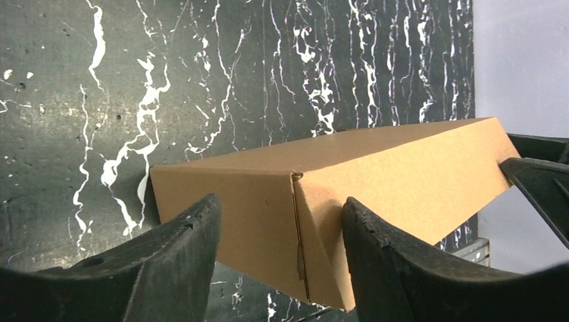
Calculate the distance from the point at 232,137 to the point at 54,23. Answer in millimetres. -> Straight line: 168 millimetres.
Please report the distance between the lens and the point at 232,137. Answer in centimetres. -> The depth is 33.0 centimetres.
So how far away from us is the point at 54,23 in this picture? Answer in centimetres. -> Somewhere near 23.4 centimetres.
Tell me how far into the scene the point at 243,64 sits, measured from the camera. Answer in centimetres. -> Around 33.9 centimetres.
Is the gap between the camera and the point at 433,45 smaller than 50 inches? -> yes
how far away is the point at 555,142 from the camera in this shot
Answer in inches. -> Somewhere near 11.8 inches.
